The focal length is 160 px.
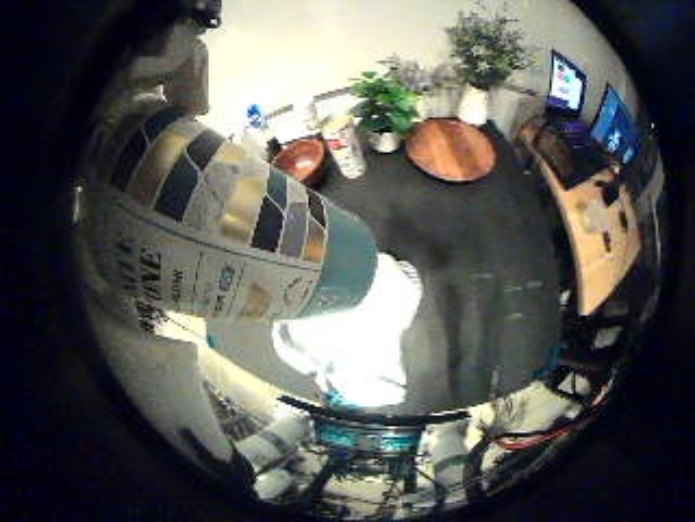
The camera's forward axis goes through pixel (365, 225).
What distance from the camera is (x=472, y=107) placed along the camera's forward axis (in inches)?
15.57

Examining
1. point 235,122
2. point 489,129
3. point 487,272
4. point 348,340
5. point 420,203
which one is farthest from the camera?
point 235,122

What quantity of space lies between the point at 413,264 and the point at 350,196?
9.64 inches

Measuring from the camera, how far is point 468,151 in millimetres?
404

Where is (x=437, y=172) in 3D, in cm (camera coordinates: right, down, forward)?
(17.5, -12.2, 38.8)

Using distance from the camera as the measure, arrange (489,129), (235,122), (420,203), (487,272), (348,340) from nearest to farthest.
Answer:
(348,340) < (487,272) < (420,203) < (489,129) < (235,122)

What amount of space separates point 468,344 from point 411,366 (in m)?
0.126

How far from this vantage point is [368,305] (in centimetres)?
26.4

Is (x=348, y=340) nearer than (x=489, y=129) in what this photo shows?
Yes

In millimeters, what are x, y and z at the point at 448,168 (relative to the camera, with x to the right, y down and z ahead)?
(210, -137, 392)

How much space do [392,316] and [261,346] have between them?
384mm

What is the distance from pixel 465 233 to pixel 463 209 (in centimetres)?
6.4

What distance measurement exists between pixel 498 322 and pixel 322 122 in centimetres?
61.3

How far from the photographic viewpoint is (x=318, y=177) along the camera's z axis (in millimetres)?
434

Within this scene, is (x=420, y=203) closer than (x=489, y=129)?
Yes

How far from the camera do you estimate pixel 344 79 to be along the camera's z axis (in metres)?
0.445

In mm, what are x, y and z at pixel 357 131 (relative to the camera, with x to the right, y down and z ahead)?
(-44, -336, 568)

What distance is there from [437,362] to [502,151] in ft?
2.084

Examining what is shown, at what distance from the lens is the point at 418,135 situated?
17.86 inches

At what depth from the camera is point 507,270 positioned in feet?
0.959

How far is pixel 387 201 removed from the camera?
16.69 inches

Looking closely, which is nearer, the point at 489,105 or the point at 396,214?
the point at 396,214

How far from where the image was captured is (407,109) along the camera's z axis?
322 mm
